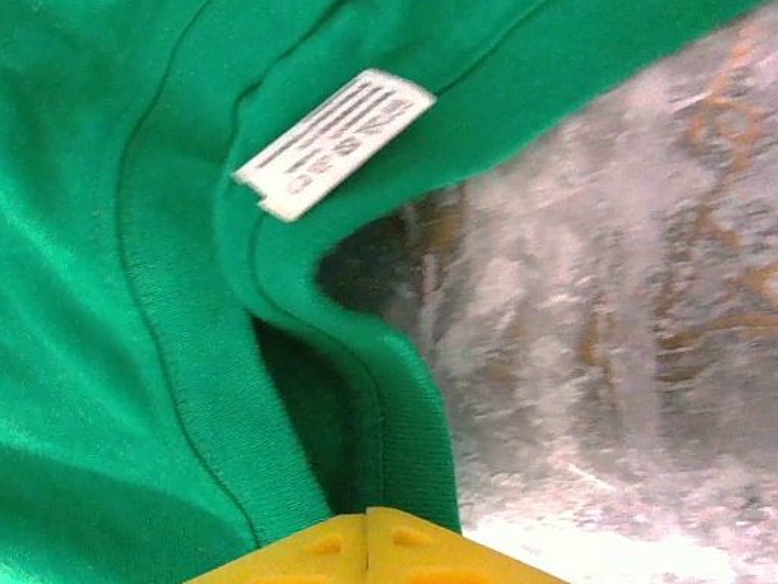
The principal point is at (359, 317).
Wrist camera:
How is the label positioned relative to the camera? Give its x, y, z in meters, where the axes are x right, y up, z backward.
-0.004, 0.032, -0.108
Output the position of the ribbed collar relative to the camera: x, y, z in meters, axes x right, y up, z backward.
0.007, -0.022, -0.109
